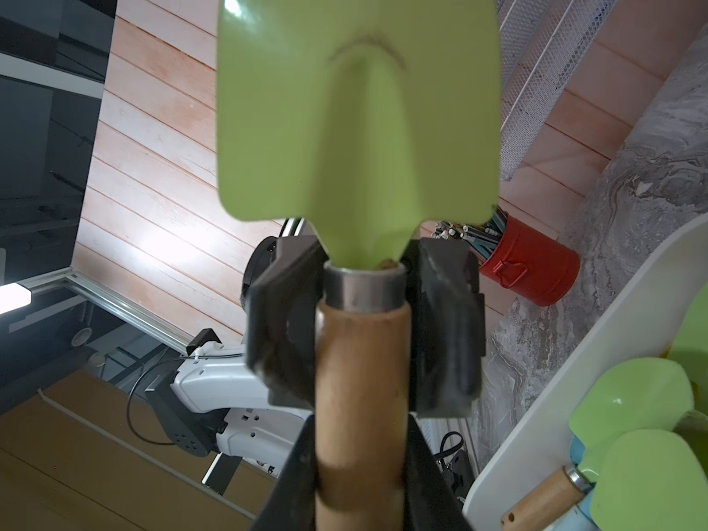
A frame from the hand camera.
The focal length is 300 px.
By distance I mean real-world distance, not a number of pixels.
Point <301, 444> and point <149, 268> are 79.7 centimetres apart.
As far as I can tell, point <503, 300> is 53.8 centimetres from the camera.
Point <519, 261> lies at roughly 39.1 centimetres from the camera.
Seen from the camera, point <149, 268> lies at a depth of 72.1 centimetres.
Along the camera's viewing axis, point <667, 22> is 42.7 centimetres out.
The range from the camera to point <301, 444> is 8.0 centimetres.
